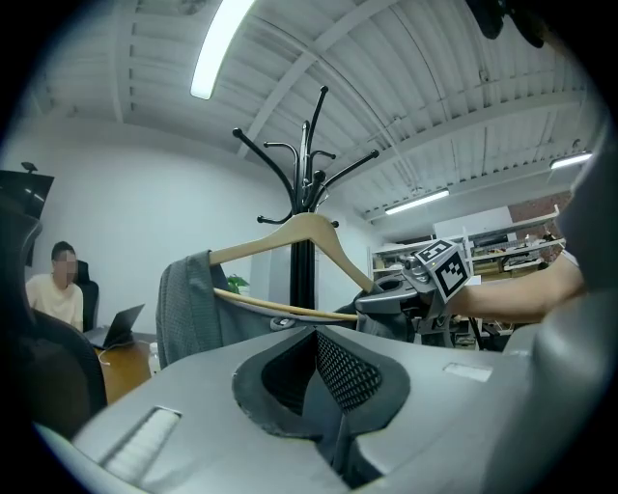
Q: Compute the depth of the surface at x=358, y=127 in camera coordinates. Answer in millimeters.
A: 1345 mm
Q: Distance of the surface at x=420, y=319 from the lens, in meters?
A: 0.199 m
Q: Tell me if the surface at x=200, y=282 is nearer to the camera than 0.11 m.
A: No
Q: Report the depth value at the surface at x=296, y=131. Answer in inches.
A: 56.5 in
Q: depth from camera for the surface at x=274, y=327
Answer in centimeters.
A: 18.4 cm
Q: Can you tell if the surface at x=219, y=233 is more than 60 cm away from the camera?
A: Yes
